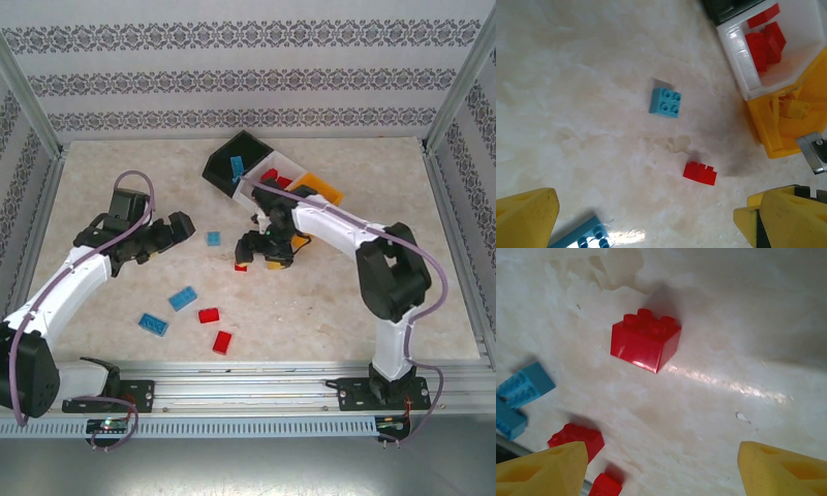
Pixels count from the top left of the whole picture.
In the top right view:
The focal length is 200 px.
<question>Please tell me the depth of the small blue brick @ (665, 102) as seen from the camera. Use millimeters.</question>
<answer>about 245 mm</answer>
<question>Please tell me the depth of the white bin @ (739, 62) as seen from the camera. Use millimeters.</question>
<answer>about 295 mm</answer>
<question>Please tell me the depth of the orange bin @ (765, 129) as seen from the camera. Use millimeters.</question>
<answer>about 334 mm</answer>
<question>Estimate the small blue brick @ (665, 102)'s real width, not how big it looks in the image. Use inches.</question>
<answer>about 1.4 in</answer>
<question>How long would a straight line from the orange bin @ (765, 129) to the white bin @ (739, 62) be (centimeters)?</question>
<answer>about 12.1 cm</answer>
